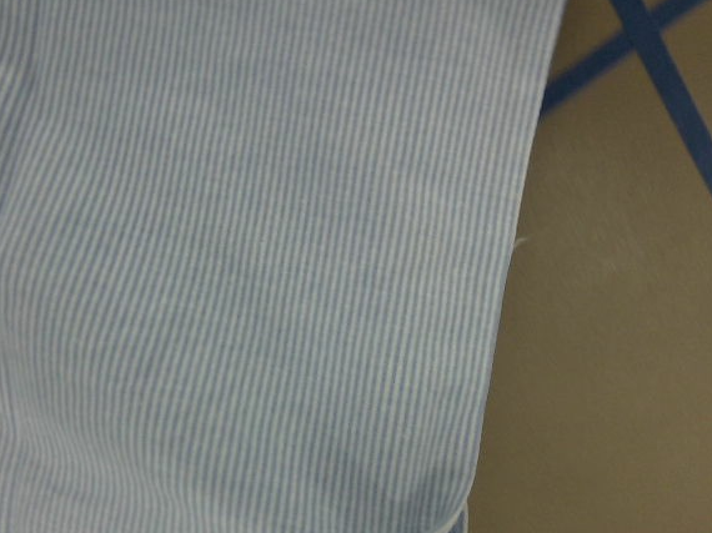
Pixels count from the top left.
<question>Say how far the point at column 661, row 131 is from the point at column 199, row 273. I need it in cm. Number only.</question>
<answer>18.4</answer>
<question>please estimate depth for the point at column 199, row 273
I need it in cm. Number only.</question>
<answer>20.2</answer>
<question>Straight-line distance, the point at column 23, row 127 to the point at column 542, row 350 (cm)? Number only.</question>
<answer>22.0</answer>
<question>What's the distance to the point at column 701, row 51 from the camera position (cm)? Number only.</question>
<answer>21.6</answer>
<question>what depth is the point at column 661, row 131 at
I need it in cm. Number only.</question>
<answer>22.5</answer>
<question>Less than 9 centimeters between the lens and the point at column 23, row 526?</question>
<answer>no</answer>
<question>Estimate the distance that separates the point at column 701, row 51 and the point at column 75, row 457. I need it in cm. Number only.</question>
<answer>27.8</answer>
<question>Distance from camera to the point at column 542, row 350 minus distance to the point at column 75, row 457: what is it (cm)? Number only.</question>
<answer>3.7</answer>
